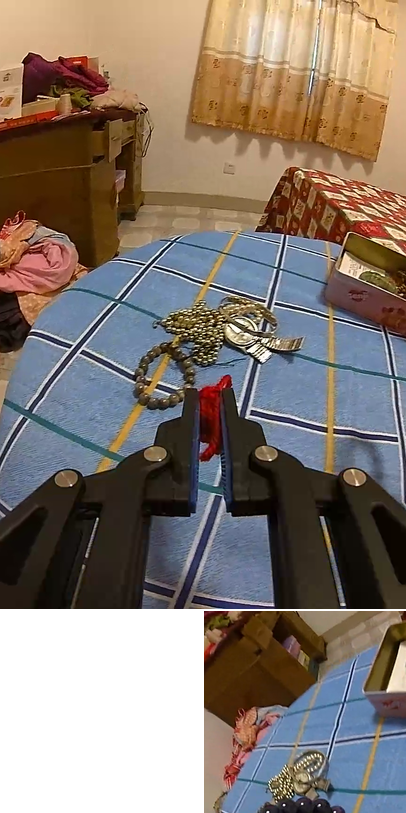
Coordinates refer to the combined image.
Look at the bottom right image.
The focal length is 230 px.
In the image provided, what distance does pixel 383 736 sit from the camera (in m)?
0.282

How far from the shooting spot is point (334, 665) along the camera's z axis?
1.888 meters

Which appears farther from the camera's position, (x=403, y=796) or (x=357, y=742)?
(x=357, y=742)

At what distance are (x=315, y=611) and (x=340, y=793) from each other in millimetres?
2136

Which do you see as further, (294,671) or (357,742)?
(294,671)

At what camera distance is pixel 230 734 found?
1.534 meters

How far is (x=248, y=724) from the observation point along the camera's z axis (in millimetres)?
1283

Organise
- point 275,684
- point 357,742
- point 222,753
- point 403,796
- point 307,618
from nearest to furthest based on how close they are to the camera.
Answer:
point 403,796 < point 357,742 < point 275,684 < point 222,753 < point 307,618

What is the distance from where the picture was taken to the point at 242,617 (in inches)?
55.28

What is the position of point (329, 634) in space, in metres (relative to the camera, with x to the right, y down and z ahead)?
(0.276, -0.799, 2.232)

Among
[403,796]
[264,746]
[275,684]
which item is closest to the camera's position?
[403,796]

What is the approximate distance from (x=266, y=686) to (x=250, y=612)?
0.542 meters

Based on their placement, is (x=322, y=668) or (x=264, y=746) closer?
(x=264, y=746)

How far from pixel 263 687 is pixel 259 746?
34.66 inches

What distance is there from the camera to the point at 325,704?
0.413 meters

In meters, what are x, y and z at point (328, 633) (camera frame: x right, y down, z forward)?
(0.262, -0.810, 2.229)

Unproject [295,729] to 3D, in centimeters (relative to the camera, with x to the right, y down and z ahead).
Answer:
(-1.8, 3.2, 42.4)

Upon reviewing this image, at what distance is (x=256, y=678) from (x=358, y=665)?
0.932m

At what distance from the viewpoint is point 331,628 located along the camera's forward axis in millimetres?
2194

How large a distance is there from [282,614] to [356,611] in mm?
755

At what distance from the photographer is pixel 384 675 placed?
326 millimetres

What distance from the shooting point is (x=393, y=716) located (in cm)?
28.8

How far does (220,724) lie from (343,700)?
1.298 metres
